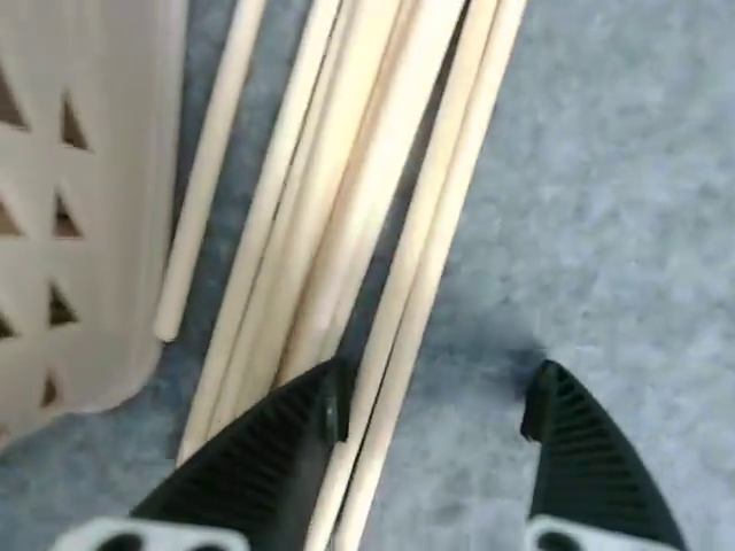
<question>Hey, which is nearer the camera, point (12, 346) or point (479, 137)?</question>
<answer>point (12, 346)</answer>
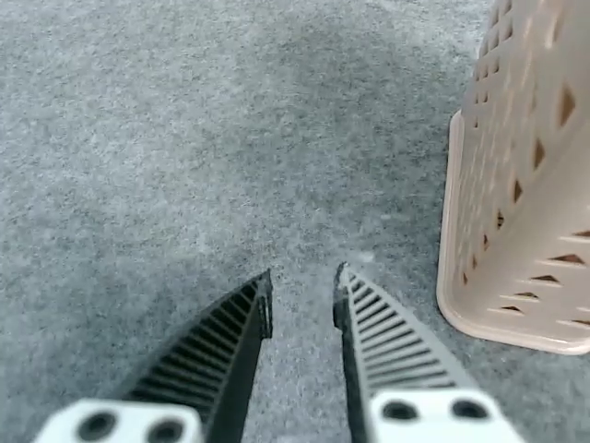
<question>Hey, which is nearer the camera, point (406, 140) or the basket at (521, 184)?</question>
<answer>basket at (521, 184)</answer>
